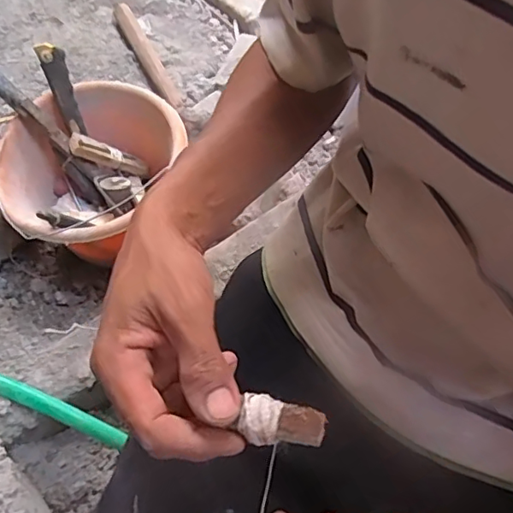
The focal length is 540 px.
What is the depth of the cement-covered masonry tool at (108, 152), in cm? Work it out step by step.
Edges: (68, 141), (148, 171)
True span across the line of sight ~ 12.3 cm
Span in the image = sqrt((148 - 68)**2 + (171 - 141)**2) = 85 px
Distance from the camera = focal length * true span / span in the image = 540 * 12.3 / 85 = 78.1 cm
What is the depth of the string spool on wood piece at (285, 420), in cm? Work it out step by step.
Edges: (239, 413), (323, 438)
True span across the line of sight ~ 4.4 cm
Span in the image = sqrt((323 - 239)**2 + (438 - 413)**2) = 88 px
Distance from the camera = focal length * true span / span in the image = 540 * 4.4 / 88 = 27.0 cm
